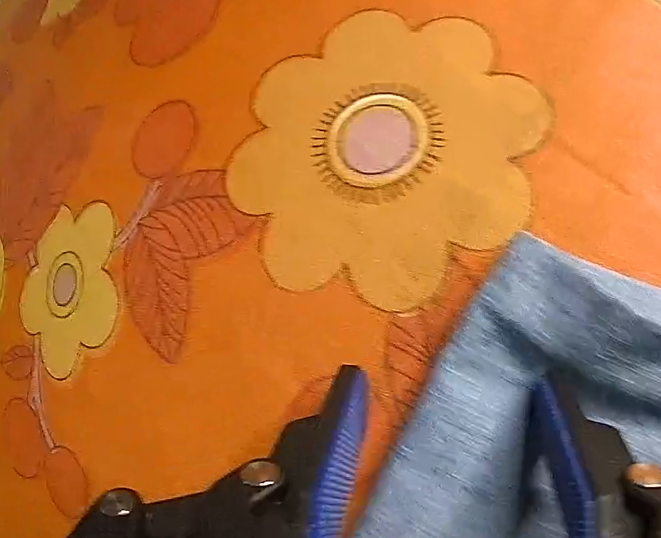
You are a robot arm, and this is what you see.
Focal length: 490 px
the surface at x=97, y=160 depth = 0.191 m
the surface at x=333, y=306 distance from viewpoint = 0.143 m
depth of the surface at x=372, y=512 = 0.123 m
